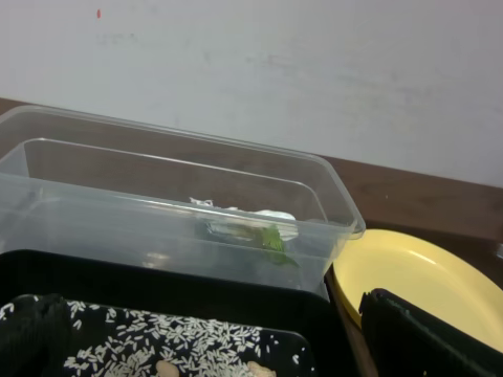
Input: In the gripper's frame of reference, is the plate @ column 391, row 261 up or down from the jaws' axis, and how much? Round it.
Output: down: 17 centimeters
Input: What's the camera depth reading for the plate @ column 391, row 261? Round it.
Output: 38 centimeters
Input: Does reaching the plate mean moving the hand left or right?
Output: right
